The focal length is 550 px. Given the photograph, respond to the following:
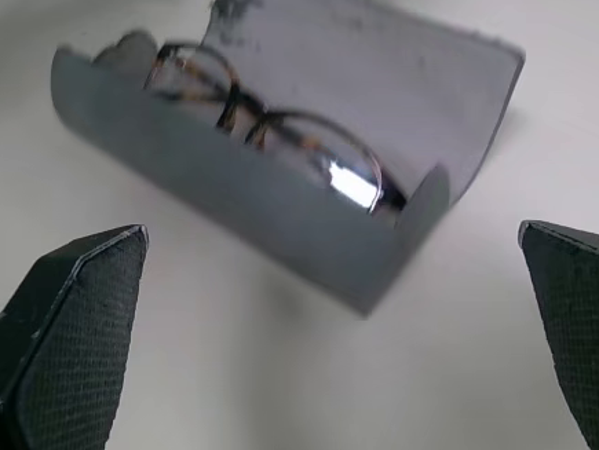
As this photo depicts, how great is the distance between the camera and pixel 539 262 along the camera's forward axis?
0.318 ft

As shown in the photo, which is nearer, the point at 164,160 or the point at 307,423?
the point at 307,423

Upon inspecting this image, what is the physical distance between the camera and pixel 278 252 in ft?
0.608

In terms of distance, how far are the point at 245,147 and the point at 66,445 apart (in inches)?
4.84

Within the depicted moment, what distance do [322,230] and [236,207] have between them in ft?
0.111

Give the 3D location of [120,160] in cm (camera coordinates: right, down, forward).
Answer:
(-7.3, -2.7, 21.9)

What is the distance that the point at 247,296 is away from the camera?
7.00 inches

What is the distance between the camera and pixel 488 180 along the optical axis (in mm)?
206

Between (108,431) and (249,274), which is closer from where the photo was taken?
(108,431)

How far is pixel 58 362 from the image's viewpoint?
0.065 metres

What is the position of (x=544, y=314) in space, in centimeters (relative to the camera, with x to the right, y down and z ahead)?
(4.2, 1.5, 9.6)

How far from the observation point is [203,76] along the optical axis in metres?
0.247

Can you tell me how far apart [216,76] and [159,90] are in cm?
2.7

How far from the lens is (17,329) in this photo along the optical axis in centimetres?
6.3

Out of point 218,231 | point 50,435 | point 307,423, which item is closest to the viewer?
point 50,435

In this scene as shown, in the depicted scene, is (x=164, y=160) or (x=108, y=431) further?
(x=164, y=160)

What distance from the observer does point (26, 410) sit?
0.191ft

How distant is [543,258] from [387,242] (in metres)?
0.073

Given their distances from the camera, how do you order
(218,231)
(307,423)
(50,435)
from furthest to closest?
1. (218,231)
2. (307,423)
3. (50,435)

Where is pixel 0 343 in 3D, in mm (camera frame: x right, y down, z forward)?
(-34, 14, 61)

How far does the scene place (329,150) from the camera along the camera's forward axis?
8.59 inches

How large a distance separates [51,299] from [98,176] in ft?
0.528
